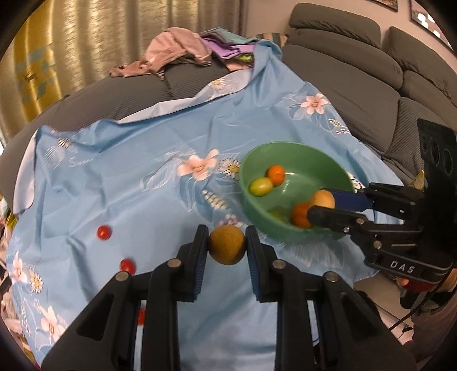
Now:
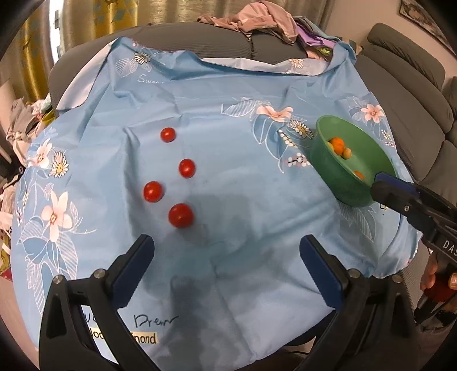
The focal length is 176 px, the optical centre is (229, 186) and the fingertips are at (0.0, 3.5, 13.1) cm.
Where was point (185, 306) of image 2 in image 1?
out of view
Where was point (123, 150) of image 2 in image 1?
[73, 264]
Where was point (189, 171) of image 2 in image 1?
[130, 271]
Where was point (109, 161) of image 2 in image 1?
[69, 272]
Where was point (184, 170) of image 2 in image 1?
[125, 270]
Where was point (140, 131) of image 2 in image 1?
[81, 234]
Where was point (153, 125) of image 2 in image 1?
[90, 226]
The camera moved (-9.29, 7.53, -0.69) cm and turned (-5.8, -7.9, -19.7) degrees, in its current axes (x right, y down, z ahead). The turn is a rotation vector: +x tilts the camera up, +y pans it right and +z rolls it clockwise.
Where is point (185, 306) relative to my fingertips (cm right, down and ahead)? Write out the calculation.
Match in image 1: out of view, so can't triangulate
Depth ≈ 13.8 cm
Right of the camera ≈ -4.3 cm
Down from the camera ≈ 11.7 cm
From the fingertips = (right, down, depth) - fingertips = (-4.3, 11.7, 13.8) - (0.0, 3.5, 13.1) = (-4.3, 8.2, 0.7) cm
Would the fingertips close on that exact spot? no
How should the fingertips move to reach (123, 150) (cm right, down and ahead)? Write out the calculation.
Match in image 1: (73, 264)
Lens distortion: too large to triangulate
Depth ≈ 23.6 cm
Right of the camera ≈ -16.6 cm
Down from the camera ≈ -5.6 cm
From the fingertips = (right, down, depth) - fingertips = (-16.6, -5.6, 23.6) - (0.0, 3.5, 13.1) = (-16.6, -9.1, 10.5) cm
Would the fingertips close on that exact spot? no
